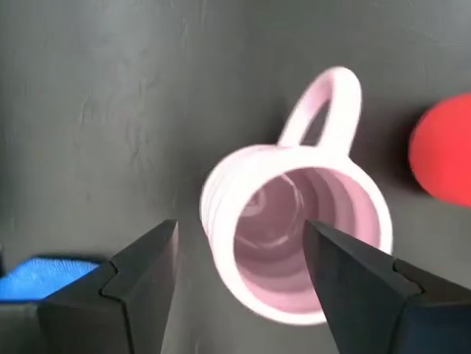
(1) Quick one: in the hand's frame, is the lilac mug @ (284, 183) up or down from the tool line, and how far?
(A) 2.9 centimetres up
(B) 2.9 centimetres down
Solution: B
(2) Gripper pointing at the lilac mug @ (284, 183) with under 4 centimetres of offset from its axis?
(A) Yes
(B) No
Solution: B
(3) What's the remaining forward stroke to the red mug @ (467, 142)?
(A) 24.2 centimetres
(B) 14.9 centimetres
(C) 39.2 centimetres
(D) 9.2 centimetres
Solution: D
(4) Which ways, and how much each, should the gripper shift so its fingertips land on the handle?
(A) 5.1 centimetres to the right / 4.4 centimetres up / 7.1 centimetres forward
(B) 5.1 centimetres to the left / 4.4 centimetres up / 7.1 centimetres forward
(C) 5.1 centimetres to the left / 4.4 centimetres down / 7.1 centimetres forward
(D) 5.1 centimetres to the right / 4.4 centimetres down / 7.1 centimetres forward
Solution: A
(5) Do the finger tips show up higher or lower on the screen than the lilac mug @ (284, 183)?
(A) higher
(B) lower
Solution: B
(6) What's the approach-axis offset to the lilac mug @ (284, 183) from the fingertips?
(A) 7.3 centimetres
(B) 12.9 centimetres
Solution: B
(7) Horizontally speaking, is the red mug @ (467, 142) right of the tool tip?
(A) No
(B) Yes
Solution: B
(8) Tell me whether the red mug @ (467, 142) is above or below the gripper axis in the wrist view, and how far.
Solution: 1.2 centimetres up
